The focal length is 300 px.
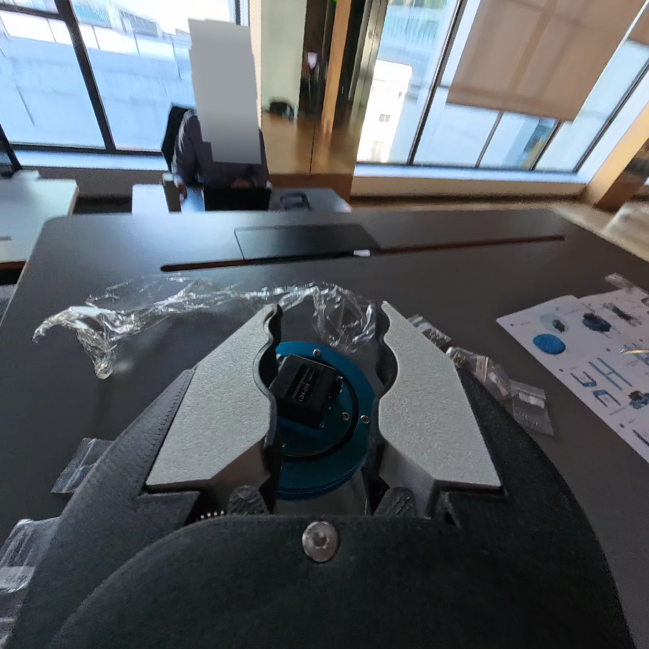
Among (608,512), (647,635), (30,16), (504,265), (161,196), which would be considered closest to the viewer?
(647,635)

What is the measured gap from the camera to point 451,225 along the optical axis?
0.694 metres

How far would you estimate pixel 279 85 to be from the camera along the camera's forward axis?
241.0 cm

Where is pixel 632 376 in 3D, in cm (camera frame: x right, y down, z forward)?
(41.8, 7.2, 39.6)

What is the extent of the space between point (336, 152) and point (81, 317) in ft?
10.155

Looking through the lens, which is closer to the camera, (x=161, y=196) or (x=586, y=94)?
(x=161, y=196)

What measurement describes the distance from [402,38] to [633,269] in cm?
359.3

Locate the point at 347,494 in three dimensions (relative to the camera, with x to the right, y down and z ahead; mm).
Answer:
(20, 145, 250)

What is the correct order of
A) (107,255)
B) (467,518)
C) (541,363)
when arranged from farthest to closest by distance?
1. (107,255)
2. (541,363)
3. (467,518)

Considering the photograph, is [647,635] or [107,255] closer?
[647,635]

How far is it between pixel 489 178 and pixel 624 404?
4.813 meters

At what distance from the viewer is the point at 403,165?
3.997m

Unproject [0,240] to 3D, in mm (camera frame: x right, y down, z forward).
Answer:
(-1244, -319, 1189)

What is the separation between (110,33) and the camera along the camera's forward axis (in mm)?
2355

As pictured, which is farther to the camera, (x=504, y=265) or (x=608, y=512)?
(x=504, y=265)

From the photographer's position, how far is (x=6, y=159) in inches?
68.18

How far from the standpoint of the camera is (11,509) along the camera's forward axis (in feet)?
0.698

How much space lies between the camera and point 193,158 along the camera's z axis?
1.889 meters

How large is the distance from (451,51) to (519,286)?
4.060 metres

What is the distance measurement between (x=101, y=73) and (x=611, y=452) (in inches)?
144.69

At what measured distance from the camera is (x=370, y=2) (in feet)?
7.402

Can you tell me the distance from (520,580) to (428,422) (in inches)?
1.32

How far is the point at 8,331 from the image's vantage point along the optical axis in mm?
317
